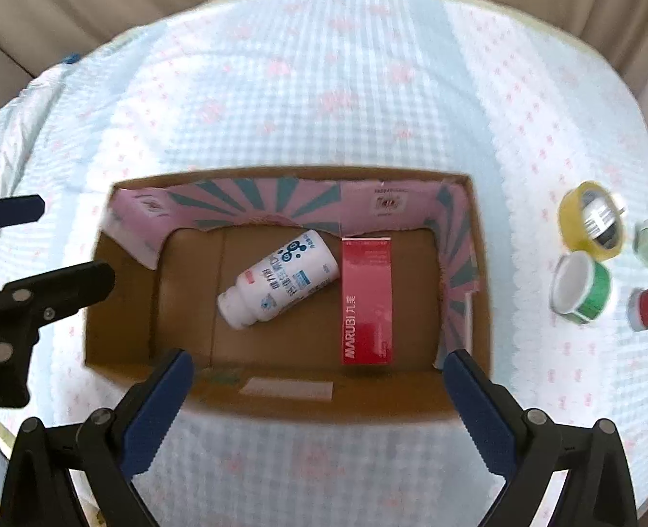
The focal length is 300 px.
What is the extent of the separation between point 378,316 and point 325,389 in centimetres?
6.4

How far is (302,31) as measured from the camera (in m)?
0.33

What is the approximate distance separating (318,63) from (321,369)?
0.35 meters

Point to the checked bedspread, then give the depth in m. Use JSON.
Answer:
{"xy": [315, 97], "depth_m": 0.299}

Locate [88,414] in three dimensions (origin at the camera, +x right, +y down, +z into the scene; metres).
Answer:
(-0.279, 0.180, 0.233)

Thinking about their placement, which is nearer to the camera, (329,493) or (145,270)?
(329,493)

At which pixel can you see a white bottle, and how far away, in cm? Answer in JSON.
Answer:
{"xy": [279, 279], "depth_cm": 22.0}

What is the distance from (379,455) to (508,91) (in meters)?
0.44

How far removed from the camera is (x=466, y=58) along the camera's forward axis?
0.982 feet

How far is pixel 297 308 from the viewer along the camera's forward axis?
0.25m

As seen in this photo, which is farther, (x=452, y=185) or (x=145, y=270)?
(x=145, y=270)

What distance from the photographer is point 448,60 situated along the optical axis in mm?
300

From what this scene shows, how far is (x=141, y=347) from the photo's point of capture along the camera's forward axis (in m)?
0.24

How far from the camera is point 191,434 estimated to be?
0.740ft

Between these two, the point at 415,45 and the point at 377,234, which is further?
the point at 415,45

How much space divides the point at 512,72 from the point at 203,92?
1.412 ft

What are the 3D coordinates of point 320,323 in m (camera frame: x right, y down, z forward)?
(-0.003, 0.049, 0.242)

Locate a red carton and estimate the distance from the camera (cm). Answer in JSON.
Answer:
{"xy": [367, 301], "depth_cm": 21.2}

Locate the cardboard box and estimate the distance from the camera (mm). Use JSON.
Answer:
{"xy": [477, 286], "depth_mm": 167}

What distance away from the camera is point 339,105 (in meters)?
0.29

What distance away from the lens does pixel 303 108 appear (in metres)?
0.30
